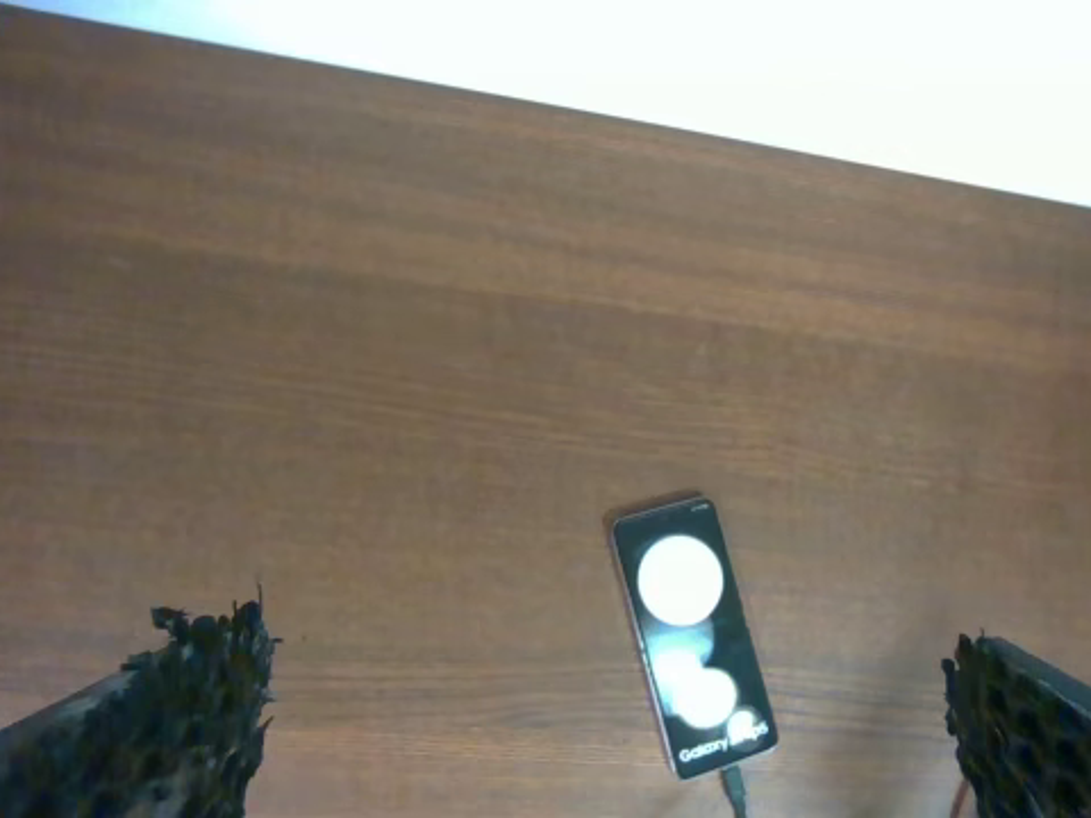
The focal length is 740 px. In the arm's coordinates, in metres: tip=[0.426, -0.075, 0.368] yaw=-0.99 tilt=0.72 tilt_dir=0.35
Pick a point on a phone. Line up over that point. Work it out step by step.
Phone: at (696, 646)
Going straight down, the gripper lands at: (499, 607)
Error right in the picture ≈ 0.125 m
Error up in the picture ≈ -0.022 m
Picture right, in the arm's axes = (cos(yaw), sin(yaw)) = (cos(-0.99), sin(-0.99)) = (0.549, -0.836)
Picture up, in the arm's axes = (-sin(yaw), cos(yaw)) = (0.836, 0.549)
Move = error right × picture right + error up × picture up = 0.125 × (0.549, -0.836) + (-0.022) × (0.836, 0.549) = (0.050, -0.117) m
New position = tip + move = (0.426, -0.075) + (0.050, -0.117) = (0.476, -0.192) m
Length of the move = √(0.050² + (-0.117)²) = 0.127 m
Already lined up (within 0.02 m)? 0.127 ≥ 0.02, so no
